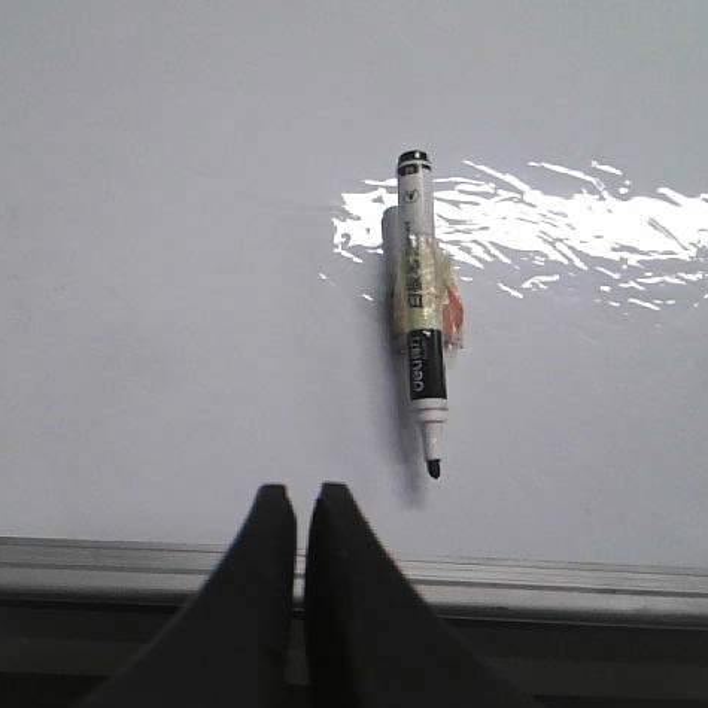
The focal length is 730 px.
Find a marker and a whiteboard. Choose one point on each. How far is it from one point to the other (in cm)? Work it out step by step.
Marker: at (419, 276), depth ≈ 29.6 cm
Whiteboard: at (108, 282), depth ≈ 31.6 cm
Difference across the image ≈ 13.1 cm
Depth difference = 31.6 - 29.6 = 2.0 cm
Total distance = sqrt(difference across the image^2 + depth difference^2) = sqrt(13.1^2 + 2.0^2) = 13.3 cm
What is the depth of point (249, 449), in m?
0.295
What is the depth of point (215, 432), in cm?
29.6
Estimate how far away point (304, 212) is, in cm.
33.2
